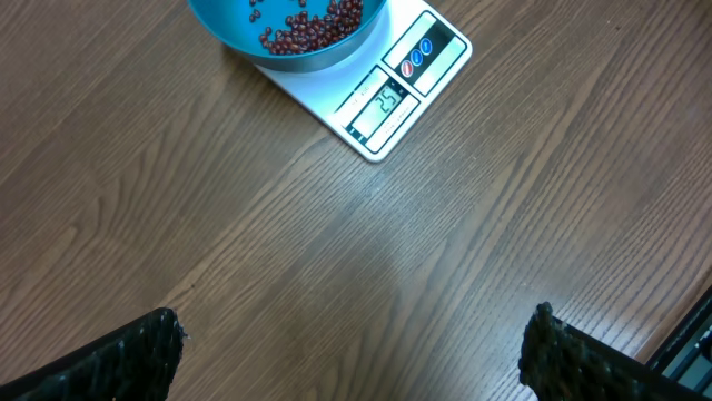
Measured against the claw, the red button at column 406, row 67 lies right.
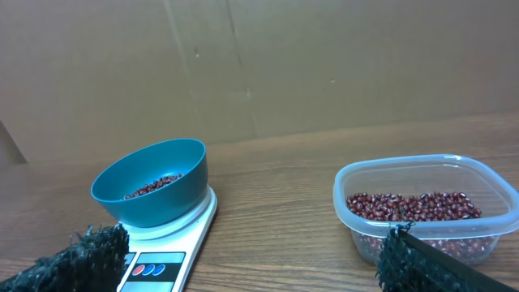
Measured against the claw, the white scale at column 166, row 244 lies left.
